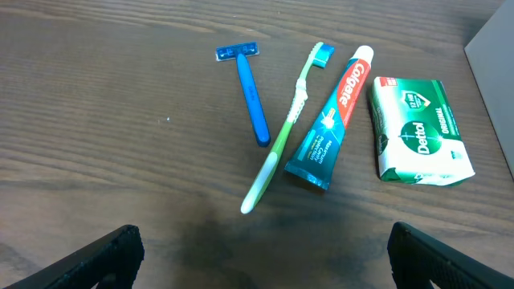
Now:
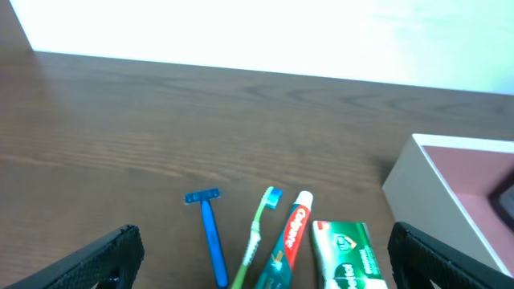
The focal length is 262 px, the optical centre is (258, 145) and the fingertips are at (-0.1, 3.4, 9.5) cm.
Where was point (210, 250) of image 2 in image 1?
[248, 105]
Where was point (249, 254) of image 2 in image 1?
[294, 111]
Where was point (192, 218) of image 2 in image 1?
[226, 74]
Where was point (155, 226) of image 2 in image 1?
[185, 82]
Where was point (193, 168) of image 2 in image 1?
[225, 23]
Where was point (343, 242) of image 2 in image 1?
[414, 99]
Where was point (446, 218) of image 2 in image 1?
out of view
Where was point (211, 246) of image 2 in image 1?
[249, 101]
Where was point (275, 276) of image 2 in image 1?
[325, 133]
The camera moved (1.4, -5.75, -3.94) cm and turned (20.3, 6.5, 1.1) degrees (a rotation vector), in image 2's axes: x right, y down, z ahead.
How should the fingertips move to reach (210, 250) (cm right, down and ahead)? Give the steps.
In image 1: (248, 105)
Lens distortion: small
With the camera's turn undone = (248, 105) rotated by (-20.3, -6.5, -1.1) degrees = (218, 200)
Parallax in y = 200 - 250 = -50 px
Pixels from centre = 200 - 145 = 55 px
Depth = (focal length * move down - pixels from centre * move ahead) / parallax = (262 * (-5.75) - 55 * (-3.94)) / (-50) = (-1506.5 - (-216.7)) / (-50) = -1289.8 / (-50) = 25.8 cm
Right of the camera ~ -4.9 cm
Down from the camera ~ 10.4 cm
Offset = (right, down, depth) - fingertips = (-4.9, 10.4, 25.8) - (-0.1, 3.4, 9.5) = (-4.8, 7.0, 16.3) cm
Between the fingers? no
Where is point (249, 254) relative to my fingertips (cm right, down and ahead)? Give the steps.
In image 1: (294, 111)
Lens distortion: small
With the camera's turn undone = (294, 111) rotated by (-20.3, -6.5, -1.1) degrees = (264, 205)
Parallax in y = 205 - 254 = -49 px
Pixels from centre = 205 - 145 = 60 px
Depth = (focal length * move down - pixels from centre * move ahead) / parallax = (262 * (-5.75) - 60 * (-3.94)) / (-49) = (-1506.5 - (-236.4)) / (-49) = -1270.1 / (-49) = 25.9 cm
Right of the camera = (x - centre x) * depth / focal length = (249 - 258) * 25.9 / 262 = -0.9 cm
Down from the camera = (y - centre y) * depth / focal length = (254 - 145) * 25.9 / 262 = 10.8 cm
Offset = (right, down, depth) - fingertips = (-0.9, 10.8, 25.9) - (-0.1, 3.4, 9.5) = (-0.8, 7.4, 16.4) cm
Between the fingers? no
